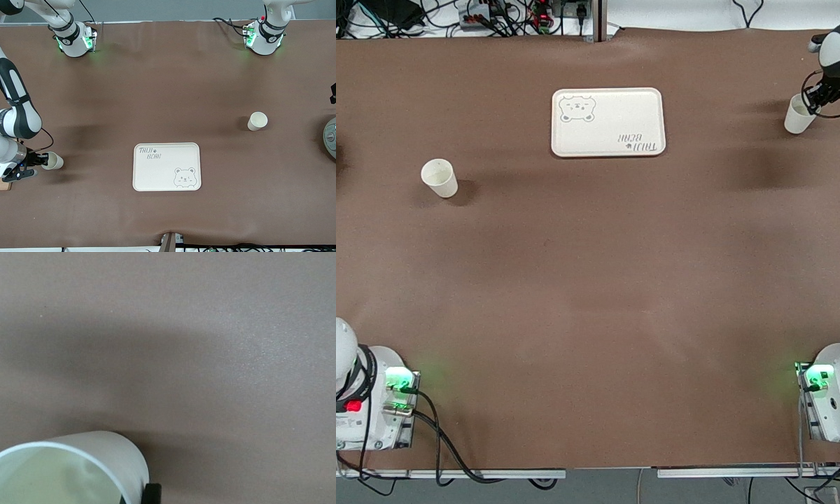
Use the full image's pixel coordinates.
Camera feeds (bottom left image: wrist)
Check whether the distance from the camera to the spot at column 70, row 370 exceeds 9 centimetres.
yes
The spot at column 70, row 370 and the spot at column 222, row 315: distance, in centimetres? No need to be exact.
approximately 10 centimetres
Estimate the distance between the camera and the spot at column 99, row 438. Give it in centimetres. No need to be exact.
approximately 17 centimetres
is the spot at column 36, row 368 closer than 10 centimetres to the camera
no
